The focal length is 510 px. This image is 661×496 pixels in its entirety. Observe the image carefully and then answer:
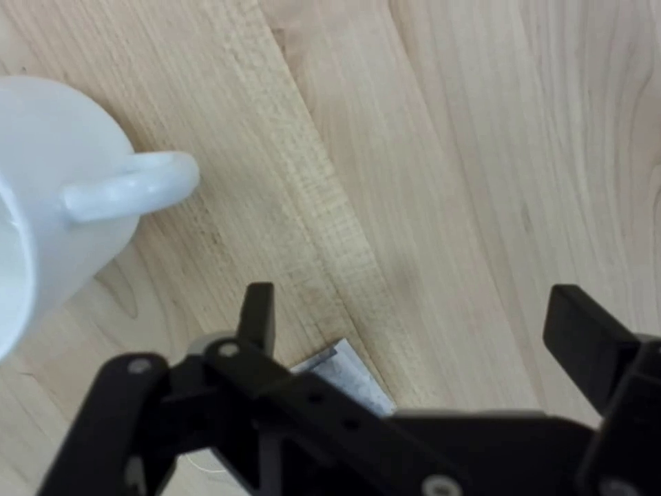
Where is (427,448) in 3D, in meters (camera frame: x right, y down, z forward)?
(0.015, 0.031, 0.077)

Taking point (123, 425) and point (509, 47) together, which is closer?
point (123, 425)

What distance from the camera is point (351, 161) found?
0.20 metres

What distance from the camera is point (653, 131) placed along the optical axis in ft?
0.66

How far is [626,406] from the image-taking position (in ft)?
0.30

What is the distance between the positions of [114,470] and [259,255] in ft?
0.46

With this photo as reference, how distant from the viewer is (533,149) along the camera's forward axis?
20.2 cm

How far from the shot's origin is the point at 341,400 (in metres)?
0.09

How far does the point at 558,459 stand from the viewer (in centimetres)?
8.7

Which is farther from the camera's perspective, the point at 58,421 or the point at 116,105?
the point at 58,421

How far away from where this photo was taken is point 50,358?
23.0 cm

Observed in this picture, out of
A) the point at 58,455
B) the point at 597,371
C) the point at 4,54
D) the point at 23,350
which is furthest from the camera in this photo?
the point at 23,350

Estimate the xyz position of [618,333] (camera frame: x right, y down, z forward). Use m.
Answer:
(0.072, 0.022, 0.129)

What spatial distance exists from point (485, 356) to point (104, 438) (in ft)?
0.60

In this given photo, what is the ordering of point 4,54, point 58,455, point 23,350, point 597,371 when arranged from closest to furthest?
1. point 58,455
2. point 597,371
3. point 4,54
4. point 23,350

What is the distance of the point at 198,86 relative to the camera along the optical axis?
0.19 m

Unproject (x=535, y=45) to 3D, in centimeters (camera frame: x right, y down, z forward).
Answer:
(7.6, -7.5, 18.9)

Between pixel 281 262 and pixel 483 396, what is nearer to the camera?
pixel 281 262

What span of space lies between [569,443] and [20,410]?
0.25 metres

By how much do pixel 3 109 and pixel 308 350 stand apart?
5.92 inches

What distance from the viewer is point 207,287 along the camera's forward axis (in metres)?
0.22

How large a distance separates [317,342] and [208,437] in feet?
0.38

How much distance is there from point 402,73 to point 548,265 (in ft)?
0.34
